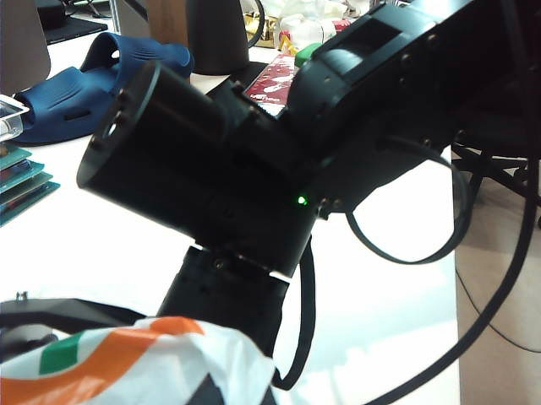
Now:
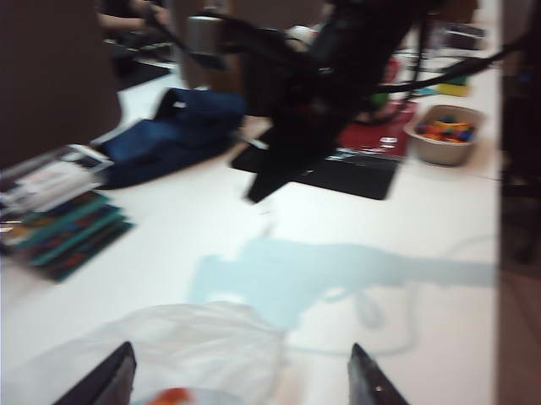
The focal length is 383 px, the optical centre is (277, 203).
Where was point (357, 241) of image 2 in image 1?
hidden
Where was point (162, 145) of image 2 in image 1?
[93, 96]
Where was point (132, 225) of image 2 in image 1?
[56, 185]
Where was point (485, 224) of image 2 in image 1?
[444, 182]
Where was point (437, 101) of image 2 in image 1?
hidden
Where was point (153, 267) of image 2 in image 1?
[81, 230]
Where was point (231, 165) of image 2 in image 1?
hidden
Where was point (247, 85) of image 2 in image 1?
[193, 40]
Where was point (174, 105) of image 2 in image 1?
[108, 52]
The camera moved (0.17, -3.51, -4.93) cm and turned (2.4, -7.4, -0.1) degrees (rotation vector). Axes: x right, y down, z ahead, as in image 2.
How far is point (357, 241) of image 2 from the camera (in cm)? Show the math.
Same point in image 1: hidden, so can't triangulate
Estimated depth: about 51.5 cm
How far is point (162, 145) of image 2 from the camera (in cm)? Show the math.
Same point in image 1: (93, 96)
Lens distortion: small
Without the rotation = (93, 96) rotated by (-2.4, 7.4, 0.1) degrees = (152, 118)
Disparity in y = 118 - 145 = -27 px
Pixels from centre = 118 - 203 = -85 px
Depth = (focal length * move down - pixels from centre * move ahead) / disparity = (383 * (-3.51) - (-85) * (-4.93)) / (-27) = (-1344.33 - 419.05) / (-27) = -1763.38 / (-27) = 65.3 cm
